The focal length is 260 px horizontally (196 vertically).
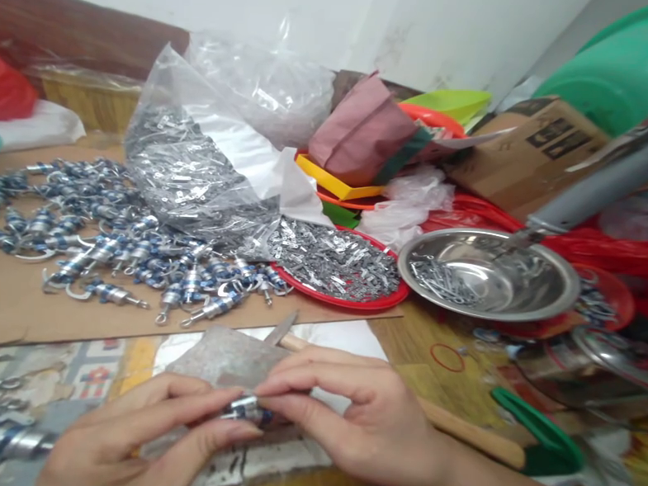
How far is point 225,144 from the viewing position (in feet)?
1.216

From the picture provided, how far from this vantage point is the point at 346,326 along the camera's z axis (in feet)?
1.092

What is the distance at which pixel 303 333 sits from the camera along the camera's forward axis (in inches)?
11.80

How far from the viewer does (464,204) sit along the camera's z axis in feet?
1.755

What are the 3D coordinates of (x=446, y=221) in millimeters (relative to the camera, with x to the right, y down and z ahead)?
(220, -51, 526)

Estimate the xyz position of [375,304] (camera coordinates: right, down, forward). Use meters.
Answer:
(0.065, 0.109, 0.361)

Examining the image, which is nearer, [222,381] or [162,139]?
[222,381]

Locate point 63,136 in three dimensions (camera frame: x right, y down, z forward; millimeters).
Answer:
(-518, -286, 461)

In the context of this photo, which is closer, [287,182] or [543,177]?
[287,182]

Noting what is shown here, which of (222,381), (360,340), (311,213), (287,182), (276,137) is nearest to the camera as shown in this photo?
(222,381)

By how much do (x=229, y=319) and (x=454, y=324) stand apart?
12.62 inches

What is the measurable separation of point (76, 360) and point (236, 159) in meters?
0.357

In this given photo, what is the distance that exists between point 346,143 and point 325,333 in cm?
37.5

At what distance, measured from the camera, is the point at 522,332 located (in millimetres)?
407

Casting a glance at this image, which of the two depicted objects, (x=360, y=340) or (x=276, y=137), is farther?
(x=276, y=137)

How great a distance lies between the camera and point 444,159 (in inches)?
20.50

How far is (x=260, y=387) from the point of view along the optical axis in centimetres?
14.6

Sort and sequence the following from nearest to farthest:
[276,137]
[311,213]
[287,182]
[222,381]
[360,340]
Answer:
[222,381] < [360,340] < [287,182] < [311,213] < [276,137]

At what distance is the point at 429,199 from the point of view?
50.8cm

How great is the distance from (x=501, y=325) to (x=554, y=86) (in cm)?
50.2

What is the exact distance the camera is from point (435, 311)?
41.5 cm

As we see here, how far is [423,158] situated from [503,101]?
41.7 centimetres

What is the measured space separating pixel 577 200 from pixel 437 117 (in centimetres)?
30.3
